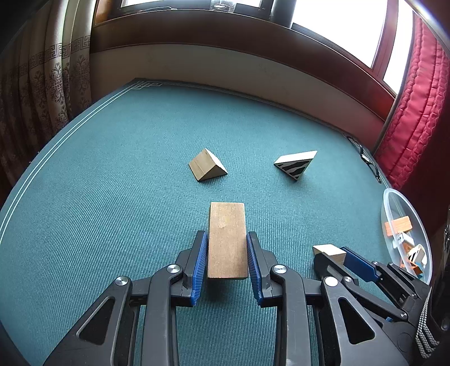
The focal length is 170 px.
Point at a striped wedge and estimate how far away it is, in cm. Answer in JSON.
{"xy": [295, 165], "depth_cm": 21.3}
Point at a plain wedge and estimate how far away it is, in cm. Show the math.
Pixel: (207, 165)
Endpoints: (196, 155), (214, 178)
Size in pixels = √((214 - 196)² + (178 - 155)²) = 29 px
Physical size ≈ 3.4 cm
Distance from the camera = focal length × physical size / size in pixels = 170 × 3.4 / 29 = 19.9 cm
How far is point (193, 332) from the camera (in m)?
0.092
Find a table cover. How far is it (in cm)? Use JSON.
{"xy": [112, 169], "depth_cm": 17.1}
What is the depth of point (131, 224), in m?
0.137
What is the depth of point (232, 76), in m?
0.402
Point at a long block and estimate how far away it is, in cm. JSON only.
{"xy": [227, 239], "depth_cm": 11.7}
